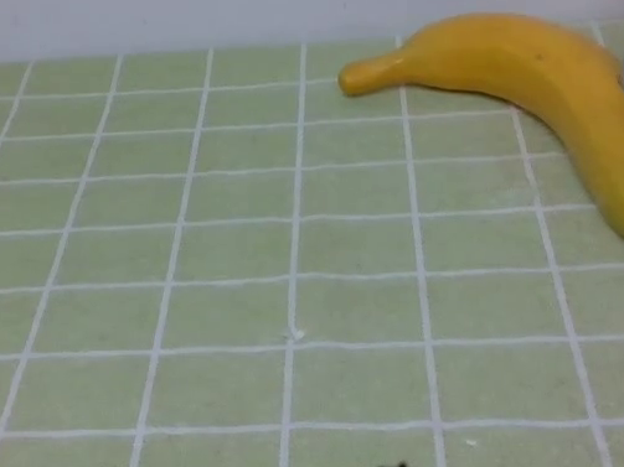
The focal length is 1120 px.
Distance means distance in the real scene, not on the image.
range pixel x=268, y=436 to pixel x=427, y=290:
9.0 centimetres
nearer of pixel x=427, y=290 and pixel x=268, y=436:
pixel x=268, y=436
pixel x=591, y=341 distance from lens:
38.2 centimetres
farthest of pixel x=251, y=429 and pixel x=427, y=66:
pixel x=427, y=66
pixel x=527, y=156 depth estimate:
47.7 centimetres
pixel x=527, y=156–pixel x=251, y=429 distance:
18.9 centimetres
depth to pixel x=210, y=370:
37.9 centimetres
